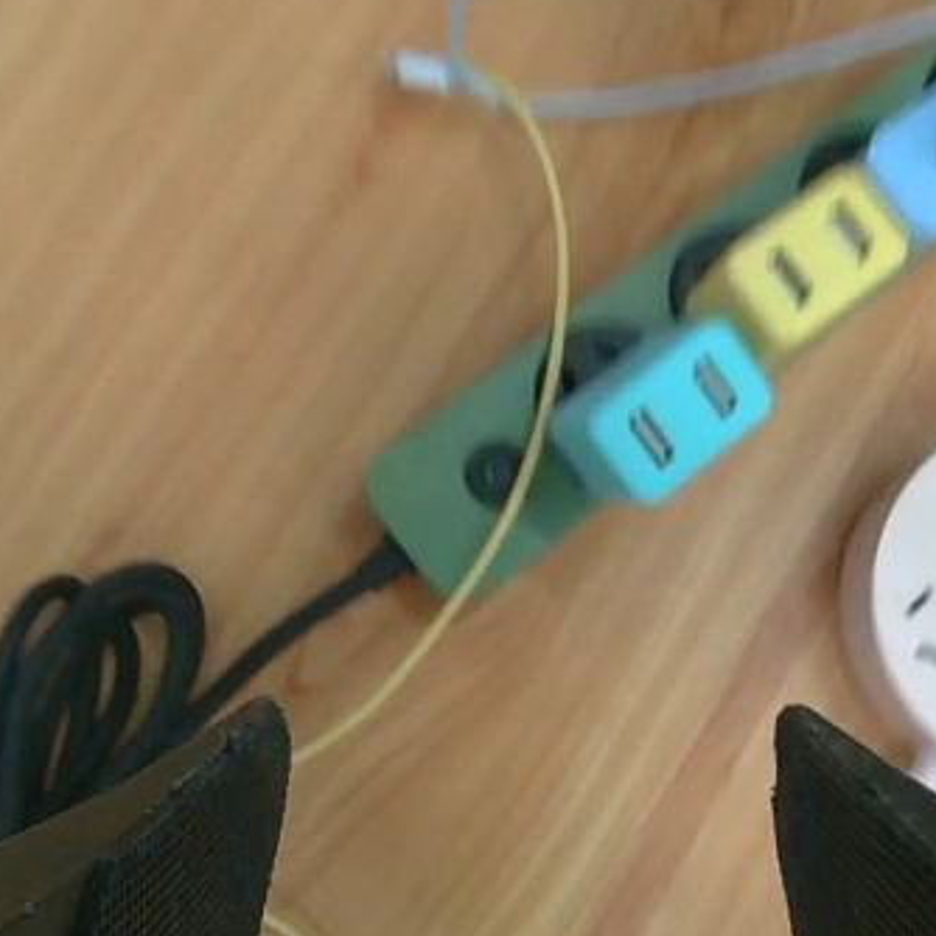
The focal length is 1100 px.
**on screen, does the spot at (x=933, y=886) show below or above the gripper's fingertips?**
The spot at (x=933, y=886) appears below the gripper's fingertips in the picture.

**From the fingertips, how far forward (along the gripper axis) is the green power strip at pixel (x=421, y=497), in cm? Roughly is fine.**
Roughly 12 cm.

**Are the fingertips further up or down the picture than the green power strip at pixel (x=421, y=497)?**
The fingertips are further down in the picture.

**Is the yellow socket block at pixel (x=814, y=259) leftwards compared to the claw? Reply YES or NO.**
NO

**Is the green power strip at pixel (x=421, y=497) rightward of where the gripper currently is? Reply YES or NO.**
NO

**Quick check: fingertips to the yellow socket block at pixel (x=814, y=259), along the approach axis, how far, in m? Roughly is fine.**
I'd say 0.13 m.

